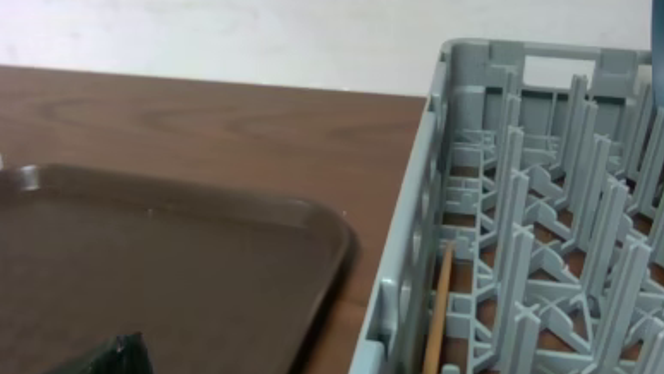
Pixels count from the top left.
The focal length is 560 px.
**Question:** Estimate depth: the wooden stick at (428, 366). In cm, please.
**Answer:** 27.2 centimeters

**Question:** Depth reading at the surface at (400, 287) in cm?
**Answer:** 22.1 centimeters

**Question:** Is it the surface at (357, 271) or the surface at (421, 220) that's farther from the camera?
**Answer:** The surface at (357, 271)

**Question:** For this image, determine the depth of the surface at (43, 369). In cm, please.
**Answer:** 31.4 centimeters

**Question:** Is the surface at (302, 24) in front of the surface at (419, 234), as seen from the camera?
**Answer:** No

